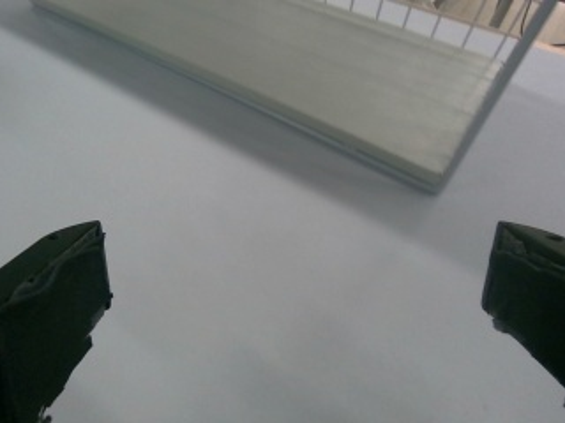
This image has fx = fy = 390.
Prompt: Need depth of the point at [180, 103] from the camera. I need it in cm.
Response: 27.1 centimeters

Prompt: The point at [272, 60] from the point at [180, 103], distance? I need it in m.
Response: 0.075 meters

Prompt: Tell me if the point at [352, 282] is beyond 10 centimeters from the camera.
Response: yes

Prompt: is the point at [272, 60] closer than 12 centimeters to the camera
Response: no

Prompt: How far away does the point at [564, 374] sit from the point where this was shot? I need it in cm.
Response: 7.2 centimeters

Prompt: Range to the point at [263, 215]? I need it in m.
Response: 0.214 meters

